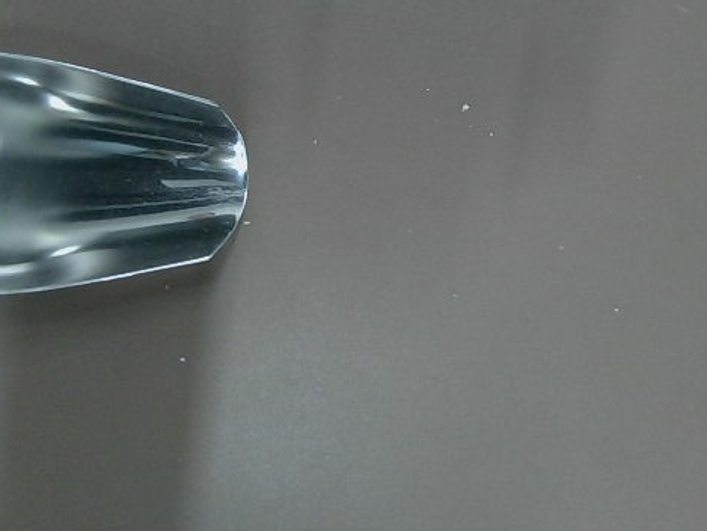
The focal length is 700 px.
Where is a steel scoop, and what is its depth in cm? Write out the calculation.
Pixel: (26, 174)
Endpoints: (55, 62), (55, 287)
Apparent size = 287 - 62 = 225 px
Actual size ≈ 9.6 cm
Depth = focal length × actual size / apparent size = 700 × 9.6 / 225 = 29.9 cm
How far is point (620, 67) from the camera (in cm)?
32.2
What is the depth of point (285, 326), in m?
0.329
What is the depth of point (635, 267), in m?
0.331
